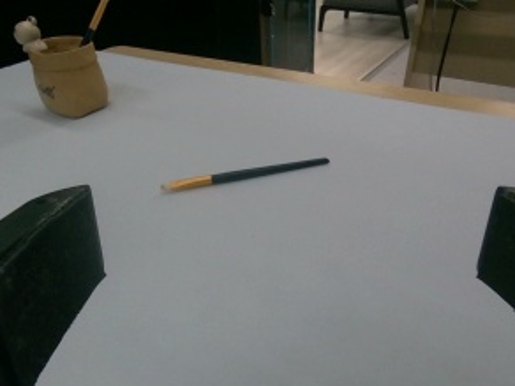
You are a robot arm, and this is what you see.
[request] In a pixel editor, which arrow, left or right, would you hold to drag a marker placed on the pencil seen at (230, 177) over to the cup seen at (67, 74)?
A: right B: left
[reply] B
[request] If the robot clears objects from left to right in the image, which does it pick first, the cup seen at (67, 74) or the pencil seen at (230, 177)?
A: the cup B: the pencil
[reply] A
